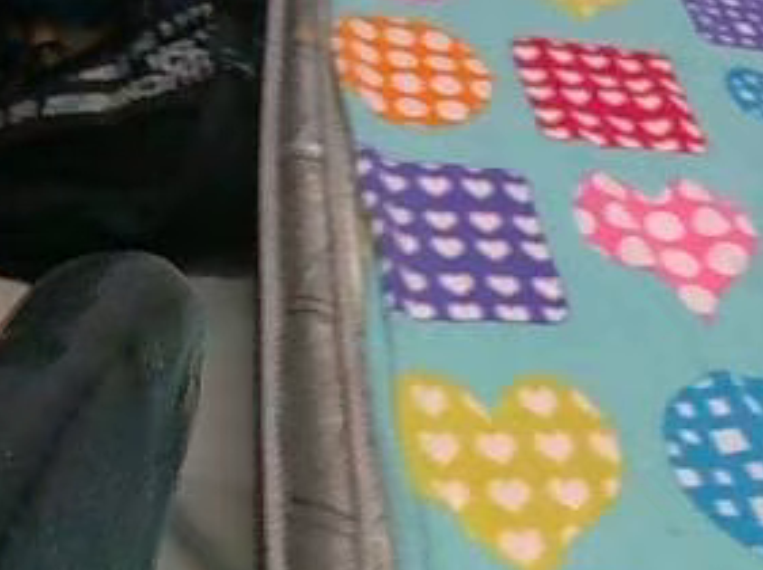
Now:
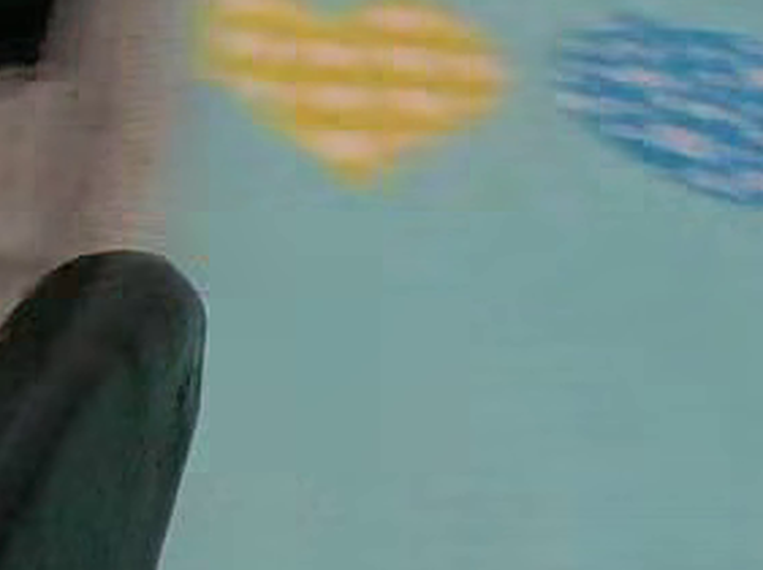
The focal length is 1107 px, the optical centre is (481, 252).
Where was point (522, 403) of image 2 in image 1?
out of view
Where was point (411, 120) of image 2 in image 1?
[567, 514]
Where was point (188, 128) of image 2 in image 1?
[410, 543]
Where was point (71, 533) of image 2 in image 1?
on the gripper
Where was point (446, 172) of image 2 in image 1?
[599, 565]
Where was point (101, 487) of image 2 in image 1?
on the gripper
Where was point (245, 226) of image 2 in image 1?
out of view
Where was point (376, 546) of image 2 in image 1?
out of view
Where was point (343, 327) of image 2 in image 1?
out of view
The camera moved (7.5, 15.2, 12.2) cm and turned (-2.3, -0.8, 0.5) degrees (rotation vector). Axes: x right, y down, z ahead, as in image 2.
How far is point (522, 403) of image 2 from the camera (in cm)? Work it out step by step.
In image 1: out of view, so can't triangulate
Depth by eye ≈ 32.0 cm
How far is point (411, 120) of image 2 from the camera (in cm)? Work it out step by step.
In image 1: (567, 514)
Lens distortion: small
With the camera's turn undone = (567, 514) rotated by (2.3, 0.8, -0.5) degrees = (584, 467)
Parallax in y = 467 - 120 = 347 px
Pixels from centre = 467 - 252 = 215 px
Depth = (focal length * move down - pixels from centre * move ahead) / parallax = (1107 * 15.2 - 215 * 12.2) / 347 = (16826.4 - 2623) / 347 = 14203.4 / 347 = 40.9 cm
